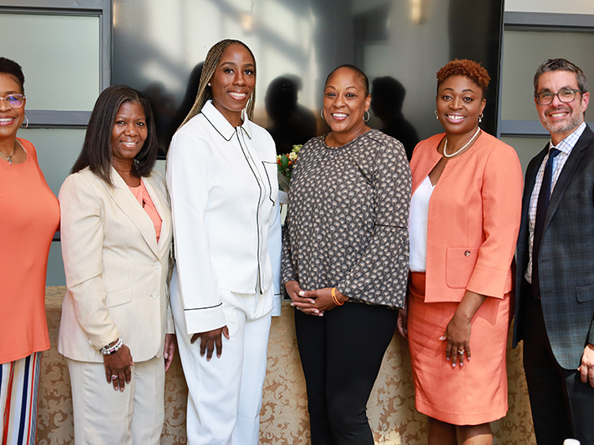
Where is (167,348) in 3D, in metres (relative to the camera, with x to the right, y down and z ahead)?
(-0.49, 0.47, 1.78)

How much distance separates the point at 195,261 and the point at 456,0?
2355 millimetres

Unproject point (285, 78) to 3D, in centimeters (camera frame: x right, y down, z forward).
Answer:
(-7, -85, 279)

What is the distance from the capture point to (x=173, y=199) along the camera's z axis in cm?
154

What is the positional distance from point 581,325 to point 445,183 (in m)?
0.64

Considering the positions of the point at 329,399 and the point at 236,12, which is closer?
the point at 329,399

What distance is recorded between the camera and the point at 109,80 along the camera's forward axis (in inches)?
107

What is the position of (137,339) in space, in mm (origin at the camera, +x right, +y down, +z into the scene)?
(-521, 382, 1541)

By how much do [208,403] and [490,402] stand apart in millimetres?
1003

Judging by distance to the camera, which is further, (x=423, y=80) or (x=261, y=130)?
(x=423, y=80)

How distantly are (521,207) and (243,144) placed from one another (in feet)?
3.41

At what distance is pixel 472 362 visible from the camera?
1.72 m

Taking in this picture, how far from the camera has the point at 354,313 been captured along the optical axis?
1.68 meters

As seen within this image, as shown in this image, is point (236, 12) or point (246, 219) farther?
point (236, 12)

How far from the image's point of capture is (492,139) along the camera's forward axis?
177 cm

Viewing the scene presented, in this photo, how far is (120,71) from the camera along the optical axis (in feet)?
8.69

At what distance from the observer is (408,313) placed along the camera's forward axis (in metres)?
1.93

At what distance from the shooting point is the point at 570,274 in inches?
63.5

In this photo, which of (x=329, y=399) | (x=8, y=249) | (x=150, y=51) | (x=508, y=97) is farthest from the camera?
(x=508, y=97)

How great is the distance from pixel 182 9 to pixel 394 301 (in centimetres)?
205

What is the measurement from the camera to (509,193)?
1641 mm

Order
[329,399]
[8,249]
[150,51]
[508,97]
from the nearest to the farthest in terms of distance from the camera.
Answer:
[8,249] → [329,399] → [150,51] → [508,97]

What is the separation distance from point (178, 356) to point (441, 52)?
2294 millimetres
